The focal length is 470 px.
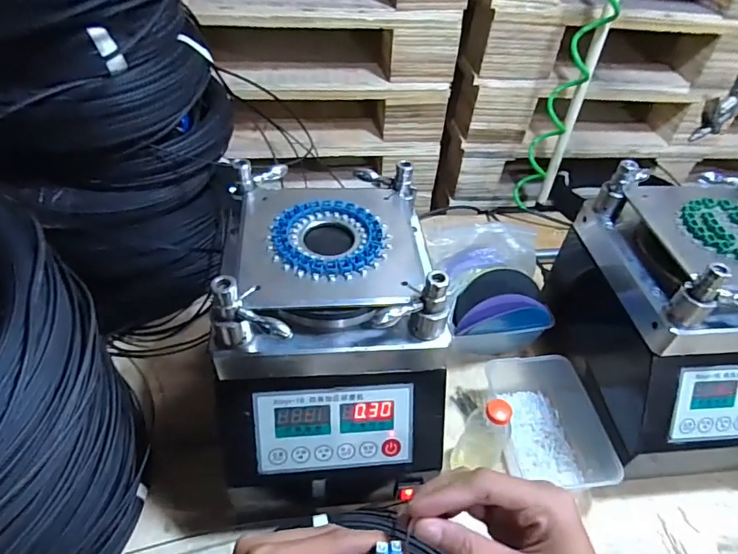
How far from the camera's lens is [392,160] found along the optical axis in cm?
100.9

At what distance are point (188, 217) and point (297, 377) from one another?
1.150 ft

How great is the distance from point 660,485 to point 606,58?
0.935 metres

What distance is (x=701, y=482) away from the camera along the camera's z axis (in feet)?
1.955

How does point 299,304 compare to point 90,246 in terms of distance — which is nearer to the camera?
point 299,304

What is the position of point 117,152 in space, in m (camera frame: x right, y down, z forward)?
(-0.304, -0.149, 0.582)

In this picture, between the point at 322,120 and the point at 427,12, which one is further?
the point at 322,120

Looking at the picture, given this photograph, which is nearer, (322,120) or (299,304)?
(299,304)

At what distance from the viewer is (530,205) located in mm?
1035

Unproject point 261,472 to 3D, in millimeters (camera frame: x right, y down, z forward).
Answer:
(-103, 189, 446)

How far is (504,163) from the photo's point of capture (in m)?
1.026

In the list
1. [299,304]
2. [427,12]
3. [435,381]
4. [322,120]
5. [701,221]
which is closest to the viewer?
[299,304]

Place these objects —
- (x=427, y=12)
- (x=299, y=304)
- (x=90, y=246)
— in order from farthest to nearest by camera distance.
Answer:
(x=427, y=12) → (x=90, y=246) → (x=299, y=304)

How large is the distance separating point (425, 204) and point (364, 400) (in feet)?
2.338

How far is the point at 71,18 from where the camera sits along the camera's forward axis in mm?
496

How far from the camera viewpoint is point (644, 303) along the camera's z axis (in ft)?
1.612

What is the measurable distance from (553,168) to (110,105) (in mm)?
777

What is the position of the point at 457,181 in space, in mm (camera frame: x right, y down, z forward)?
(195, -206, 1035)

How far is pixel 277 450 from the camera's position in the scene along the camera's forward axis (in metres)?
0.447

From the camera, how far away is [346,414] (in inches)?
17.78

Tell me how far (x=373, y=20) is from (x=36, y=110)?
1.758 feet

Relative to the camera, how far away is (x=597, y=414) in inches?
22.22

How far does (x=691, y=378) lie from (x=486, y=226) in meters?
0.318
